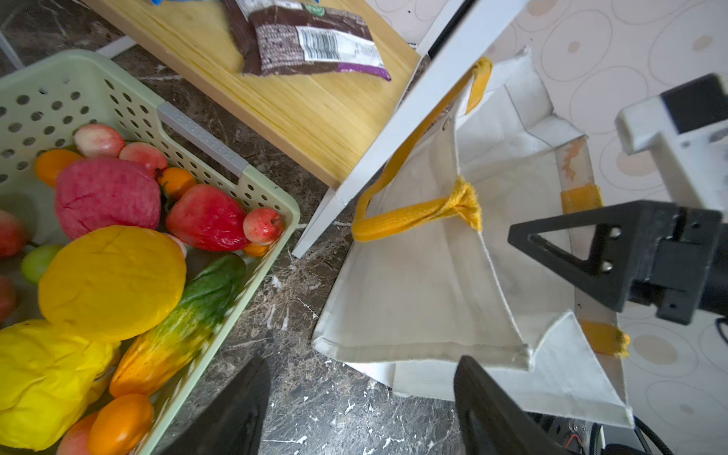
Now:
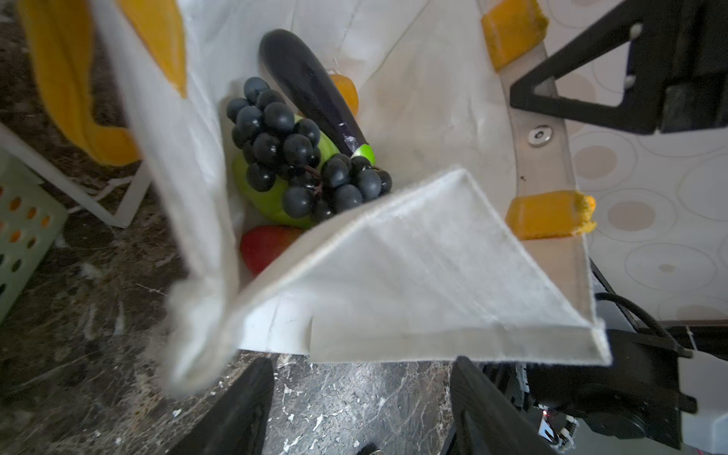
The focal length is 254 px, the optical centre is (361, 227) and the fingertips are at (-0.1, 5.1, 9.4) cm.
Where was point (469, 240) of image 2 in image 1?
[568, 344]
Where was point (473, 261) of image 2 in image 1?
[566, 355]
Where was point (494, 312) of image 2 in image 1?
[570, 386]
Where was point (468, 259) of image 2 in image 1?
[564, 354]
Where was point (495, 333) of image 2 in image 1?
[566, 400]
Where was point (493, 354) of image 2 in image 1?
[563, 413]
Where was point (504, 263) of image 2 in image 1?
[584, 361]
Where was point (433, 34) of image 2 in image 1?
[521, 184]
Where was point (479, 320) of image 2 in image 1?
[558, 389]
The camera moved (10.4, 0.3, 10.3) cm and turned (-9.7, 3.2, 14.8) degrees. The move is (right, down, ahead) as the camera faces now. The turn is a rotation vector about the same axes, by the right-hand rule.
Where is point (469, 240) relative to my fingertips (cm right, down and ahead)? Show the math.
In image 1: (568, 344)
Lens distortion: small
Without the rotation = (568, 344) rotated by (9.7, -3.2, -14.8) degrees = (553, 243)
Shift in x = 553 - 469 = 84 px
Pixels from centre = 553 - 361 = 192 px
Depth = (focal length * move right - pixels from centre * move ahead) / shift = (254 * 10.4 - 192 * 10.3) / 84 = (2641.6 - 1977.6) / 84 = 664 / 84 = 7.9 cm
Right of the camera = (x - centre x) * depth / focal length = (469 - 361) * 7.9 / 254 = 3.4 cm
Down from the camera = (y - centre y) * depth / focal length = (240 - 227) * 7.9 / 254 = 0.4 cm
Offset = (right, down, depth) - fingertips = (3.4, 0.4, 7.9) - (-0.1, 5.1, 9.4) = (3.5, -4.7, -1.5) cm
If I closed now, would that point be between the fingertips? no
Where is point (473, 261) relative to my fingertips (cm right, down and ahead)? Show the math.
In image 1: (566, 355)
Lens distortion: small
Without the rotation = (566, 355) rotated by (9.7, -3.2, -14.8) degrees = (552, 253)
Shift in x = 552 - 473 = 79 px
Pixels from centre = 552 - 361 = 191 px
Depth = (focal length * move right - pixels from centre * move ahead) / shift = (254 * 10.4 - 191 * 10.3) / 79 = (2641.6 - 1967.3) / 79 = 674.3 / 79 = 8.5 cm
Right of the camera = (x - centre x) * depth / focal length = (473 - 361) * 8.5 / 254 = 3.7 cm
Down from the camera = (y - centre y) * depth / focal length = (261 - 227) * 8.5 / 254 = 1.1 cm
Offset = (right, down, depth) - fingertips = (3.7, 1.1, 8.5) - (-0.1, 5.1, 9.4) = (3.8, -4.0, -0.9) cm
If I closed now, would that point be between the fingertips? no
